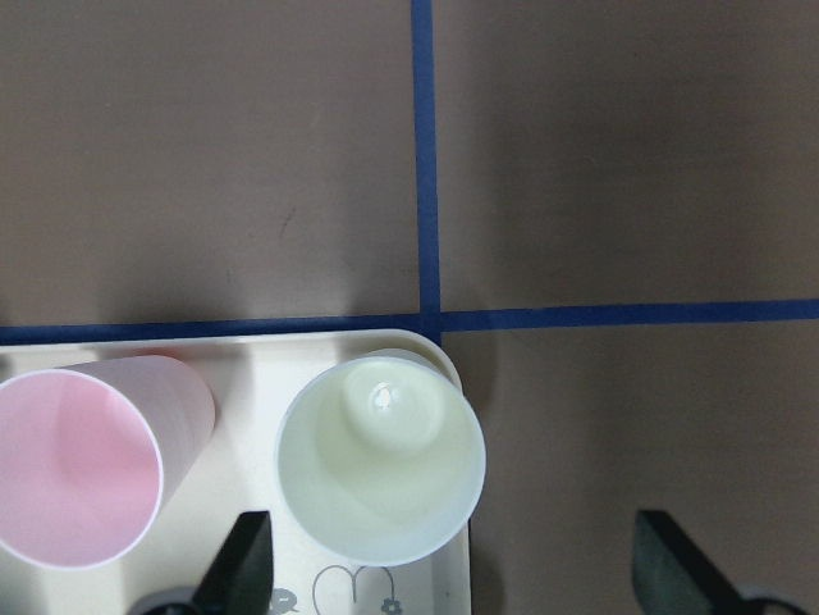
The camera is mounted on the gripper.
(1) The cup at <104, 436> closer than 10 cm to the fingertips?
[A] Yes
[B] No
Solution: [B] No
